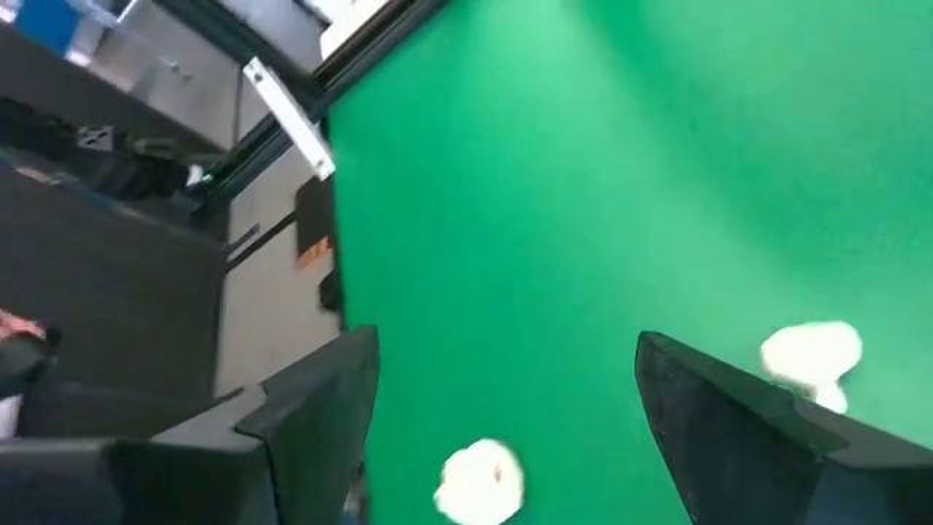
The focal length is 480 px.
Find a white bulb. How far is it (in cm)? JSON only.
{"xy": [477, 496], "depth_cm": 26.0}
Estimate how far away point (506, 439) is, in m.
0.302
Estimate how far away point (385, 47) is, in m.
0.565
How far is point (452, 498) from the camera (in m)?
0.266
